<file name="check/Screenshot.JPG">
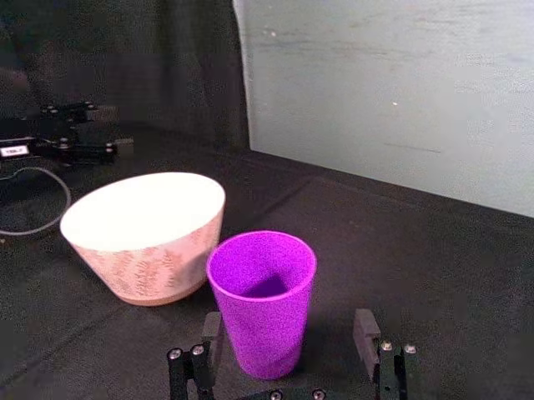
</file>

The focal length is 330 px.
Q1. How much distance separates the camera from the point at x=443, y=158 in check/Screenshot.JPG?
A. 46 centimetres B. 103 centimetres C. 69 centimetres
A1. C

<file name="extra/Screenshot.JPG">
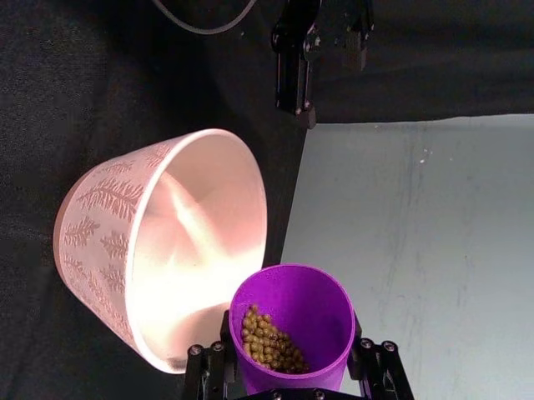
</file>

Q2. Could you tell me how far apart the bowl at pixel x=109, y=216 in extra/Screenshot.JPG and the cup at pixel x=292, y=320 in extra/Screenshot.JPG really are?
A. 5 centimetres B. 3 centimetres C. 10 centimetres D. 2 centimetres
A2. C

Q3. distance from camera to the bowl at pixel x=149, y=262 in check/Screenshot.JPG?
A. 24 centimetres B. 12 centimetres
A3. A

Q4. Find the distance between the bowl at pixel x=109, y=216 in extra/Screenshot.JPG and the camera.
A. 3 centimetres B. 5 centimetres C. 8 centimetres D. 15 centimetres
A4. D

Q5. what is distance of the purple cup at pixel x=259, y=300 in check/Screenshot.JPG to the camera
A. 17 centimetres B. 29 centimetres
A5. A

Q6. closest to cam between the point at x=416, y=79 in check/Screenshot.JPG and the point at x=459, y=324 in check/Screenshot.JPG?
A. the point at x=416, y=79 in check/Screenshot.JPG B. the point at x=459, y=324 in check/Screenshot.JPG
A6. B

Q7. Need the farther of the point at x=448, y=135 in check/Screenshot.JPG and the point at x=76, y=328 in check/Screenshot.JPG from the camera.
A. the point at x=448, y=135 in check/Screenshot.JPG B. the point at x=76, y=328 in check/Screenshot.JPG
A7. A

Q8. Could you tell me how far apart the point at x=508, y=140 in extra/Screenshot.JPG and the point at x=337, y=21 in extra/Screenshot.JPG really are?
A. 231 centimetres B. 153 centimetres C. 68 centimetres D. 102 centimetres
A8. C

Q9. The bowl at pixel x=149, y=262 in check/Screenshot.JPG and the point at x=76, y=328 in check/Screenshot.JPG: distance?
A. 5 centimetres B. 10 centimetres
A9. B

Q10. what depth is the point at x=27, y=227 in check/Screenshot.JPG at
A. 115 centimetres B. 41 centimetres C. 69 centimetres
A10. B

